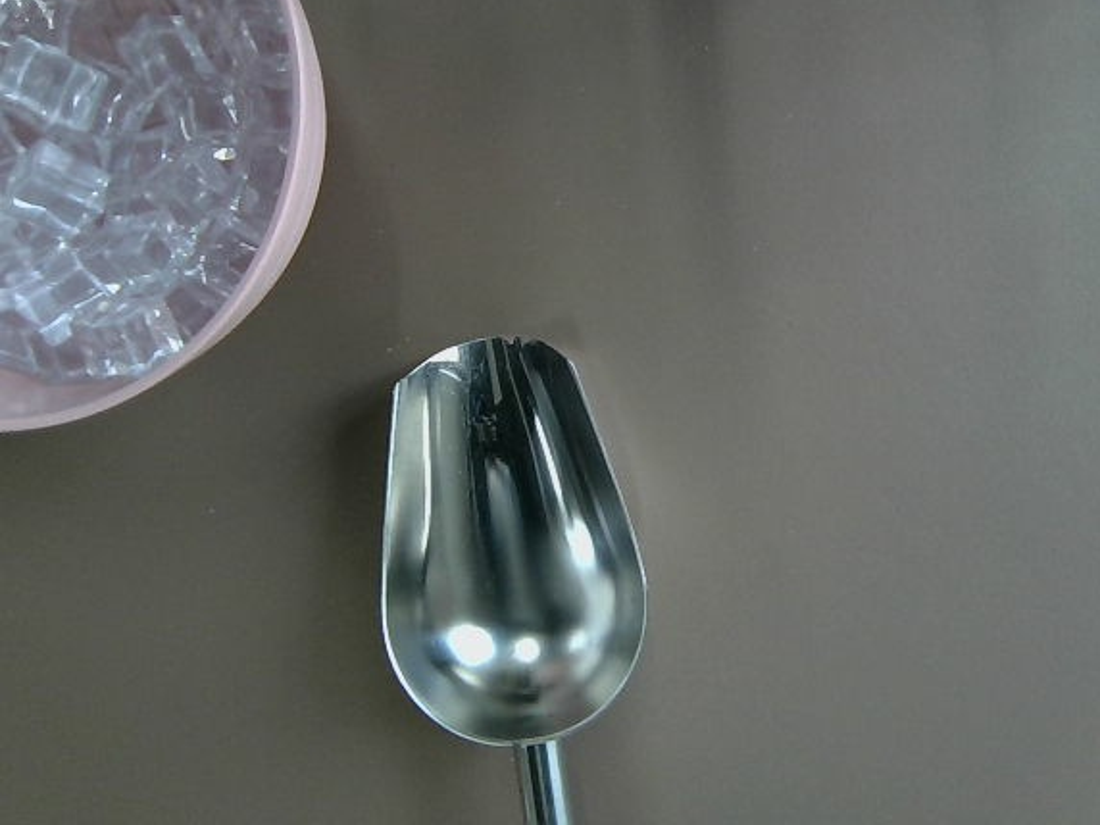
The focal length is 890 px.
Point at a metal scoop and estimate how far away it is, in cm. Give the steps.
Pixel: (510, 579)
Edges: (514, 339), (514, 747)
Apparent span = 747 - 339 = 408 px
True span: about 15.3 cm
Distance = focal length * true span / apparent span = 890 * 15.3 / 408 = 33.4 cm
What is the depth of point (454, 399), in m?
0.347
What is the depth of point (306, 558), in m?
0.370
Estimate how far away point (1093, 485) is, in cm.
36.2
